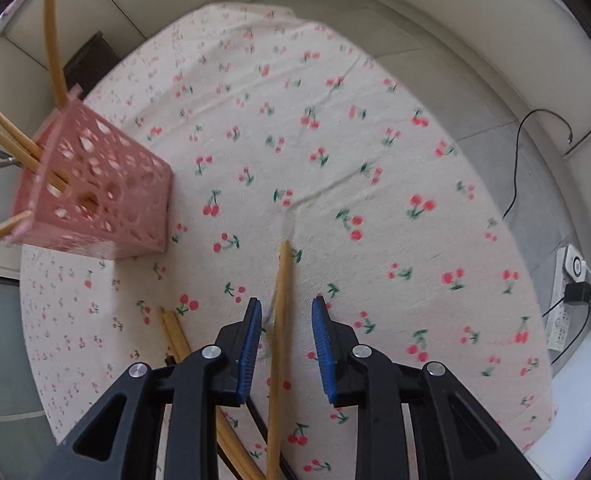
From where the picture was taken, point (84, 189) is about 85 millimeters away.
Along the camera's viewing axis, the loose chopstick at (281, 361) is 122 millimeters out.
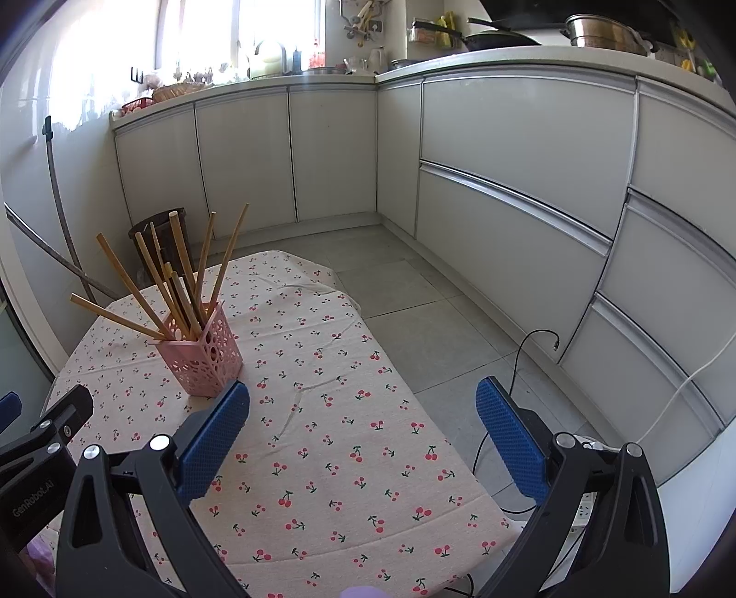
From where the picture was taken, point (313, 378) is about 341 millimeters away.
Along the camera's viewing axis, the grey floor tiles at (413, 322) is 832 millimeters out.
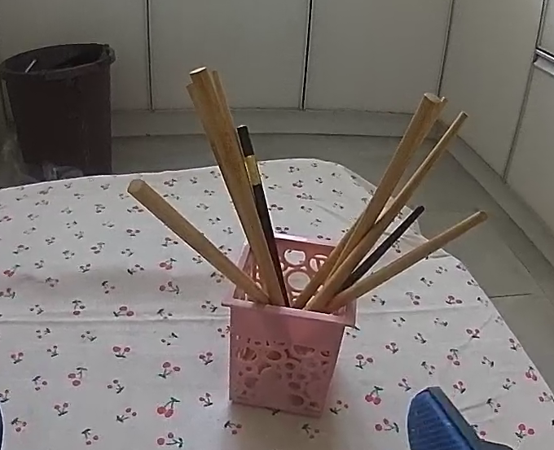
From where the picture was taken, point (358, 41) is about 1259 millimeters away.
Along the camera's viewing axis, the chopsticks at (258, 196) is 327 millimeters out.
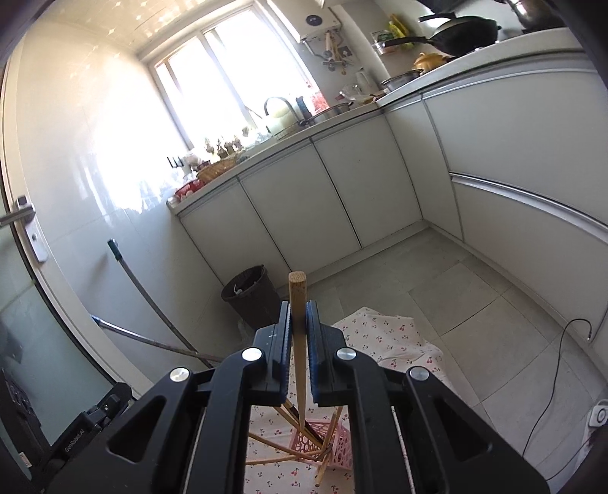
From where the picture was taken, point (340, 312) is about 1045 millimeters away.
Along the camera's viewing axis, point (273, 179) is 1094 millimeters out.
